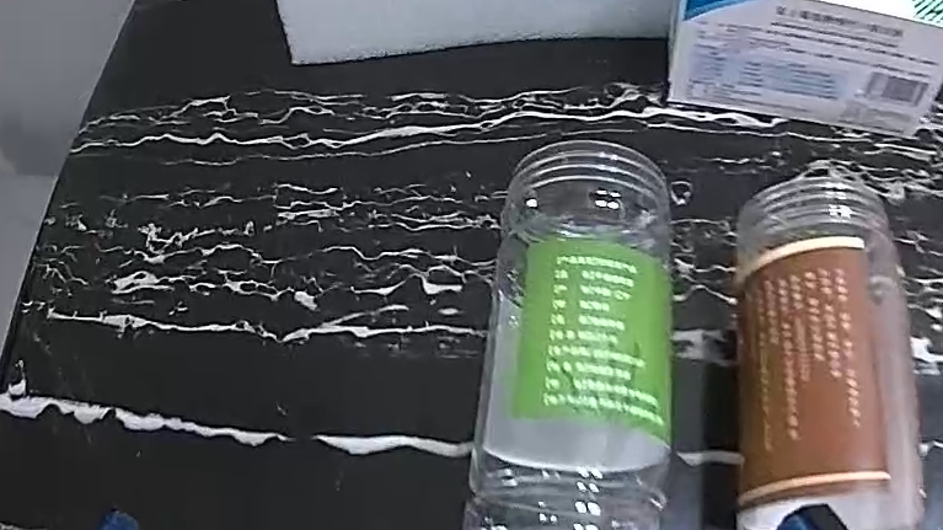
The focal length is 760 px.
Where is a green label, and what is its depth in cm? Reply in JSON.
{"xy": [594, 352], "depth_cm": 21.1}
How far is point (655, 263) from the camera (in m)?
0.23
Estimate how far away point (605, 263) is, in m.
0.22
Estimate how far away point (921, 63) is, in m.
0.26
